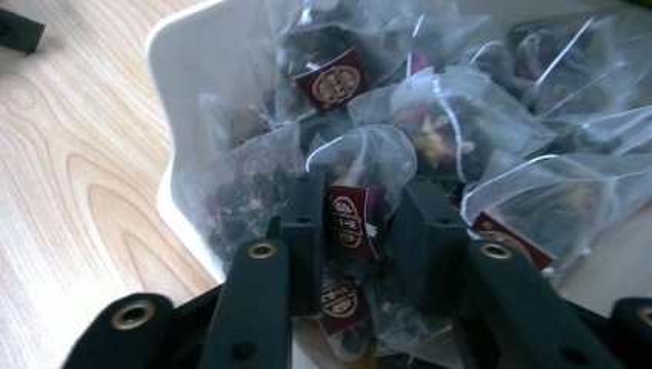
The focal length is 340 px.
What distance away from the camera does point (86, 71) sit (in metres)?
0.238

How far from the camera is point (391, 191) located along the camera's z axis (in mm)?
89

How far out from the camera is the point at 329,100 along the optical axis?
0.362 ft

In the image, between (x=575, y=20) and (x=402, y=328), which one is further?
(x=575, y=20)

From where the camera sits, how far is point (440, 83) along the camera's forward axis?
0.109 metres

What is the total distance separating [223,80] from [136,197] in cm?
10.8

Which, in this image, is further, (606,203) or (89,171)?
(89,171)

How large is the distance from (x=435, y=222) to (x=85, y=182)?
0.655ft

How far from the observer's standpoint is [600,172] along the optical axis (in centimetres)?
9.3

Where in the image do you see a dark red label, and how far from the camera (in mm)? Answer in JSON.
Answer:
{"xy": [346, 220], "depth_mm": 87}

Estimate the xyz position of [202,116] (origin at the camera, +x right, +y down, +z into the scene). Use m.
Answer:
(-0.044, -0.024, 0.119)

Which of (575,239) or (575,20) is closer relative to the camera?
(575,239)

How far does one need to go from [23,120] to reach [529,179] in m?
0.276

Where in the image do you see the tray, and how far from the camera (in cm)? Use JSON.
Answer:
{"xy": [191, 62], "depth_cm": 10.6}

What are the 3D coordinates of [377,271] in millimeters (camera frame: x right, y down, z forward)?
(15, 25, 96)

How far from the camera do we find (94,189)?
188mm

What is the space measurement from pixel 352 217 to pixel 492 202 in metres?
0.043

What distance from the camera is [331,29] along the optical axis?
9.3 centimetres

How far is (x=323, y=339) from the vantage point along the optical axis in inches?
3.94
